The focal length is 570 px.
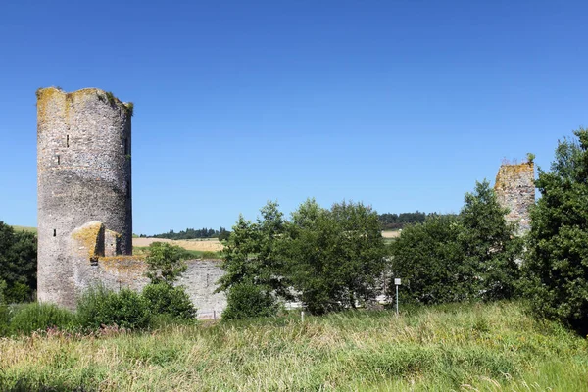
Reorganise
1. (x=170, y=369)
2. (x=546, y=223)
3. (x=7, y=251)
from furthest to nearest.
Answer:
(x=7, y=251), (x=546, y=223), (x=170, y=369)

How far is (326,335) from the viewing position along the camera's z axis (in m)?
12.8

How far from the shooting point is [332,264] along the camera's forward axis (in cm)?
2122

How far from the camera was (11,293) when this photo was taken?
1446 inches

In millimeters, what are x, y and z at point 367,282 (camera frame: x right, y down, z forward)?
(2837, 3325, 21844)

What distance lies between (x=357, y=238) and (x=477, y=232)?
4373mm

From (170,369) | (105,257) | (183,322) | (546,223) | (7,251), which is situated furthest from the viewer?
(7,251)

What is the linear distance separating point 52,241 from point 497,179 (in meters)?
19.0

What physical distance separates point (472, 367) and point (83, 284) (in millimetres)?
19032

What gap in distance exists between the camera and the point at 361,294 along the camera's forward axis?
863 inches

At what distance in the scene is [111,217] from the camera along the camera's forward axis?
25453 mm

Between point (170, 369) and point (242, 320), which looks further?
point (242, 320)

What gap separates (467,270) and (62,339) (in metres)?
13.7

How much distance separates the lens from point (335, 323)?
15.9 metres

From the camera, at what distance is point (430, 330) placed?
43.5 feet

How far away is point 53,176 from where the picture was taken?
24953mm

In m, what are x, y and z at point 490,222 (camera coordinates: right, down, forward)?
(7.07, 0.97, 20.50)

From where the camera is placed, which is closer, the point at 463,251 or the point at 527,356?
the point at 527,356

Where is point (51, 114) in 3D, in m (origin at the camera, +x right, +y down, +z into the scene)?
(-10.78, -3.64, 25.33)

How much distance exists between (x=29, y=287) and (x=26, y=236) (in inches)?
227

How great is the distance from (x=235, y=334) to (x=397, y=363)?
478 centimetres

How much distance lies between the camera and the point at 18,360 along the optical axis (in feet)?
35.1

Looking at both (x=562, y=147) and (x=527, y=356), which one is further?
(x=562, y=147)
